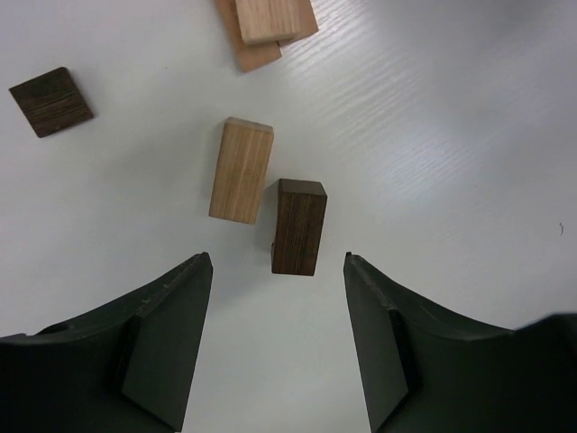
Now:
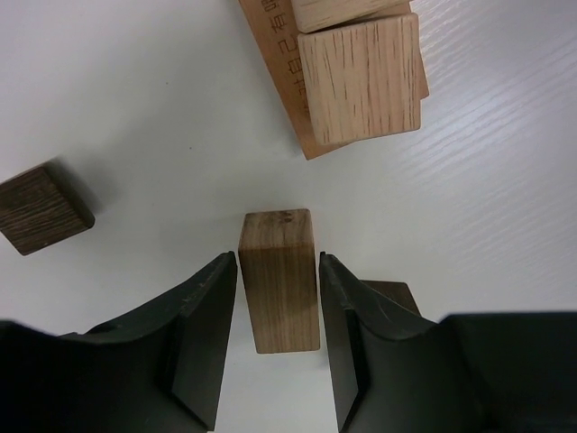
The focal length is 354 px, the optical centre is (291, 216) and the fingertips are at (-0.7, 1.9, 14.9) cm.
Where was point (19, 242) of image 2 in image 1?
[37, 125]
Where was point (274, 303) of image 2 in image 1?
[235, 171]
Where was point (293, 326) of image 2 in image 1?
[242, 196]
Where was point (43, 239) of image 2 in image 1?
[56, 124]
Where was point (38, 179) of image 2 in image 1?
[59, 75]
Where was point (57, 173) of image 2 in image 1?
[71, 75]
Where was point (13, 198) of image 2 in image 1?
[39, 89]
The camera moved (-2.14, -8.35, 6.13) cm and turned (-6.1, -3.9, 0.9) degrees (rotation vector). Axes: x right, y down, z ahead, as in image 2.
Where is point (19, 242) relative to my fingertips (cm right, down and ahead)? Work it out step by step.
Same point in image 1: (37, 125)
Lens distortion: small
With the camera's turn undone = (37, 125) rotated by (6.1, 3.9, -0.9) degrees = (63, 93)
Disparity in y = 93 - 242 = -149 px
Pixels from centre = 93 - 216 = -123 px
Depth = (focal length · move down - pixels from centre · move ahead) / disparity = (354 · (-8.35) - (-123) · 6.13) / (-149) = (-2955.9 - (-753.99)) / (-149) = -2201.91 / (-149) = 14.8 cm
Right of the camera = (x - centre x) · depth / focal length = (19 - 291) · 14.8 / 354 = -11.4 cm
Down from the camera = (y - centre y) · depth / focal length = (242 - 216) · 14.8 / 354 = 1.1 cm
From the fingertips = (right, down, depth) - fingertips = (-11.4, 1.1, 14.8) - (-0.7, 1.9, 14.9) = (-10.7, -0.8, -0.1) cm
Would closing now pinch that exact spot? no
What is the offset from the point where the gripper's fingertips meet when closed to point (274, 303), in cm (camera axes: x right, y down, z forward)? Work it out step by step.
Same point in image 1: (235, 171)
Lens distortion: small
With the camera's turn undone = (235, 171) rotated by (6.1, 3.9, -0.9) degrees = (258, 133)
Disparity in y = 133 - 303 = -170 px
Pixels from centre = 133 - 216 = -83 px
Depth = (focal length · move down - pixels from centre · move ahead) / disparity = (354 · (-8.35) - (-83) · 6.13) / (-170) = (-2955.9 - (-508.79)) / (-170) = -2447.11 / (-170) = 14.4 cm
Right of the camera = (x - centre x) · depth / focal length = (274 - 291) · 14.4 / 354 = -0.7 cm
Down from the camera = (y - centre y) · depth / focal length = (303 - 216) · 14.4 / 354 = 3.5 cm
From the fingertips = (right, down, depth) - fingertips = (-0.7, 3.5, 14.4) - (-0.7, 1.9, 14.9) = (0.0, 1.6, -0.5) cm
Would closing now pinch that exact spot? yes
